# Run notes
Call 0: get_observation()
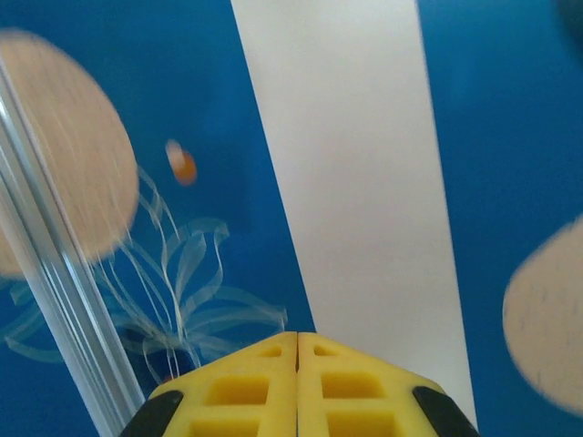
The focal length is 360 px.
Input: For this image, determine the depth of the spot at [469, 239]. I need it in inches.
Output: Around 10.0in
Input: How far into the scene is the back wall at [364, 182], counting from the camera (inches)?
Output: Around 10.5in
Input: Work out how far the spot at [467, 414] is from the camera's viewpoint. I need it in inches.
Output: Around 11.8in
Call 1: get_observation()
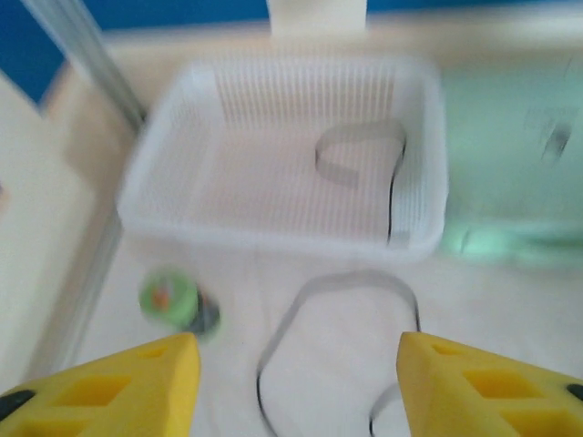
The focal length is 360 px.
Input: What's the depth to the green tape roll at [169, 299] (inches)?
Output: Around 13.1in
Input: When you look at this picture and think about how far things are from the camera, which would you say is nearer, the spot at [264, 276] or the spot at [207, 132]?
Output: The spot at [264, 276]
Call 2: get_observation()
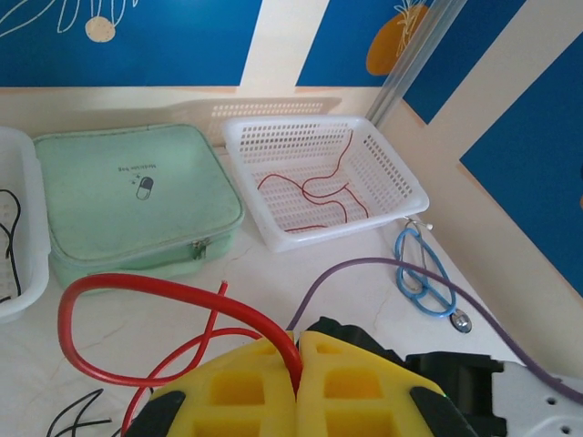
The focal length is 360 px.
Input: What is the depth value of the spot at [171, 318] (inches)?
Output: Around 19.4in
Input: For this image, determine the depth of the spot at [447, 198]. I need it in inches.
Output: Around 31.7in
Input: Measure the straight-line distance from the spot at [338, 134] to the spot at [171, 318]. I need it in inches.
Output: Around 19.7in
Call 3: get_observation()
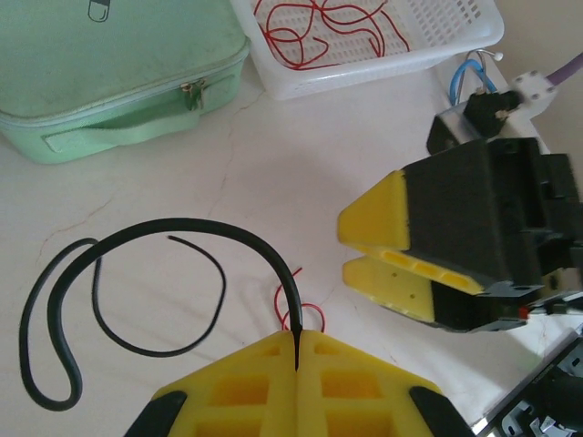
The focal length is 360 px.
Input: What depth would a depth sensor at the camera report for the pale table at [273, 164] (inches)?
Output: Around 17.2in
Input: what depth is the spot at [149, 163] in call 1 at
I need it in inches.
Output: Around 17.0in
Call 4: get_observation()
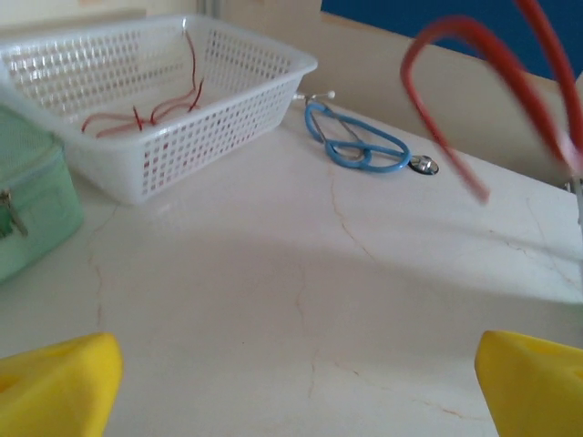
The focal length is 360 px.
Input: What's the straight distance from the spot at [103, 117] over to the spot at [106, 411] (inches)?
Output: Around 19.2in
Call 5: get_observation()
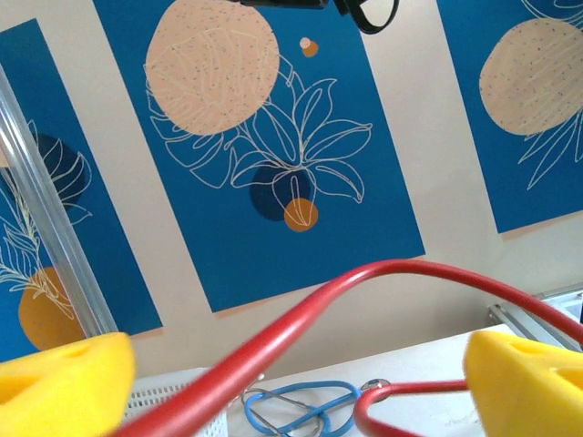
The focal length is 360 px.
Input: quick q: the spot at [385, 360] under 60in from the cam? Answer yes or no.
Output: Yes
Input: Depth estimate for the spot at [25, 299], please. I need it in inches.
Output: Around 23.8in
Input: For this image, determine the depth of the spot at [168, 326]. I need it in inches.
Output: Around 28.2in
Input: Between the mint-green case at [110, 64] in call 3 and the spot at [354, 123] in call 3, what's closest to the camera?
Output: The mint-green case at [110, 64] in call 3
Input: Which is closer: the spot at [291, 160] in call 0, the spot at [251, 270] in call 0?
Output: The spot at [291, 160] in call 0
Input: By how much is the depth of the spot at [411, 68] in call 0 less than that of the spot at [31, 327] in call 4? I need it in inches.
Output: 1.5in
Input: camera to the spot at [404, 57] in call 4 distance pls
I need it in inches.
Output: Around 23.8in
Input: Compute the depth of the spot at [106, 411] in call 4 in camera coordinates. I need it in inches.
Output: Around 3.5in
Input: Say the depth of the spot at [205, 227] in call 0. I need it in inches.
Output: Around 12.9in
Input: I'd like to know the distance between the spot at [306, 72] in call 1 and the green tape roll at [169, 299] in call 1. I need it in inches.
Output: Around 13.1in
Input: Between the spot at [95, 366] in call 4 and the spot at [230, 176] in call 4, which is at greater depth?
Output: The spot at [230, 176] in call 4
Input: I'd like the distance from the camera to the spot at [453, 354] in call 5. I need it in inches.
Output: Around 21.2in
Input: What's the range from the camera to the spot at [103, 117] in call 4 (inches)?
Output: Around 19.2in
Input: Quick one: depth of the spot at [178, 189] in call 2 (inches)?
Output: Around 20.4in
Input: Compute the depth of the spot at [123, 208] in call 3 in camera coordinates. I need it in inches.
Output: Around 14.7in
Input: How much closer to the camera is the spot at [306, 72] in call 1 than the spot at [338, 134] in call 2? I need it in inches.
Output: 11.7in
